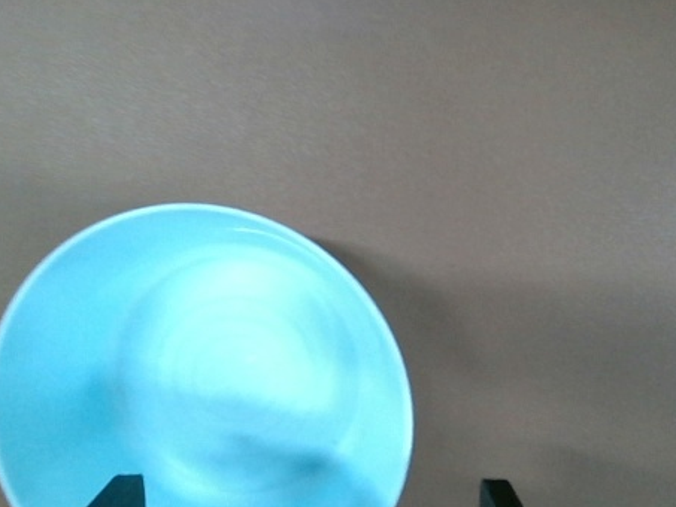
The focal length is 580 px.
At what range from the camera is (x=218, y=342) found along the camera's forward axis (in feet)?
0.635

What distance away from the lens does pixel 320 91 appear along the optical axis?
0.193 meters

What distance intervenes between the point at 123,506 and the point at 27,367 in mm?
57

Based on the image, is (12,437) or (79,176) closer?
(12,437)

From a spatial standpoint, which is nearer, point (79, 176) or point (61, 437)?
point (61, 437)

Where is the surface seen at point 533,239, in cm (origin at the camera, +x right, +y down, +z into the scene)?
(6.5, -0.5, 19.0)

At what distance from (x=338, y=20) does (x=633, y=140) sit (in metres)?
0.104

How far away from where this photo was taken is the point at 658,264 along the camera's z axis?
186 millimetres

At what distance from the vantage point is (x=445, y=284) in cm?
19.3

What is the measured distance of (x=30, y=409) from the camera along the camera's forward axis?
16.7 cm

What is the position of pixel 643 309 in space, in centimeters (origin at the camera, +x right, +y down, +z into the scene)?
(10.2, 1.9, 18.8)

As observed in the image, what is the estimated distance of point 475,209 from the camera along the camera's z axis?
191 mm

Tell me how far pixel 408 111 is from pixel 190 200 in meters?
0.079

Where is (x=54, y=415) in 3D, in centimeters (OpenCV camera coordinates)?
(-8.6, 4.9, 17.4)

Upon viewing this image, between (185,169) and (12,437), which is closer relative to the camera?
(12,437)

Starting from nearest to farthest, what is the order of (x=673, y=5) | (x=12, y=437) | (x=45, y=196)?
(x=12, y=437) < (x=673, y=5) < (x=45, y=196)

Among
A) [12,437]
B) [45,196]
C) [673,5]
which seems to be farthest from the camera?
[45,196]

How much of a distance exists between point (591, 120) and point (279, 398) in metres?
0.138

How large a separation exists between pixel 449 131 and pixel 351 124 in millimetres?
32

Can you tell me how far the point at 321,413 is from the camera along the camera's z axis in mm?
191

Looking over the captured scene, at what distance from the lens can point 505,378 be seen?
19.3 centimetres

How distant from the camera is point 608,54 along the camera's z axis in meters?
0.185

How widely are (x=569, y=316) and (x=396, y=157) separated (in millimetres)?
79
